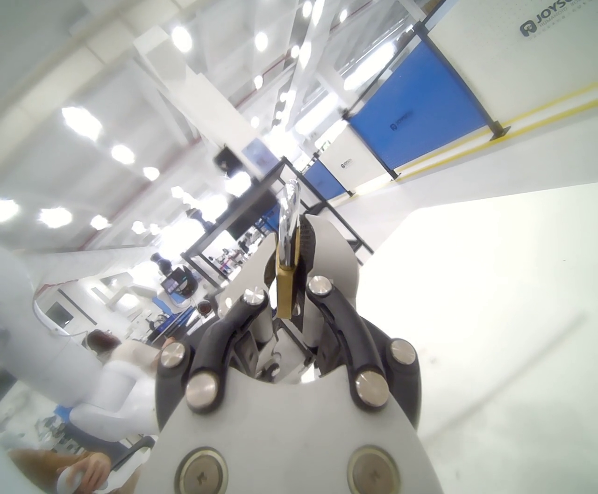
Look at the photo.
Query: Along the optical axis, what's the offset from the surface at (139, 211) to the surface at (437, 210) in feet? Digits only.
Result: -13.4
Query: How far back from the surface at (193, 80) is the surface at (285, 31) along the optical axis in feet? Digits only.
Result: 3.1
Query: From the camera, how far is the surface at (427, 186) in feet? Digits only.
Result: 7.4
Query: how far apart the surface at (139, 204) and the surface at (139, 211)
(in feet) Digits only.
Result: 0.8
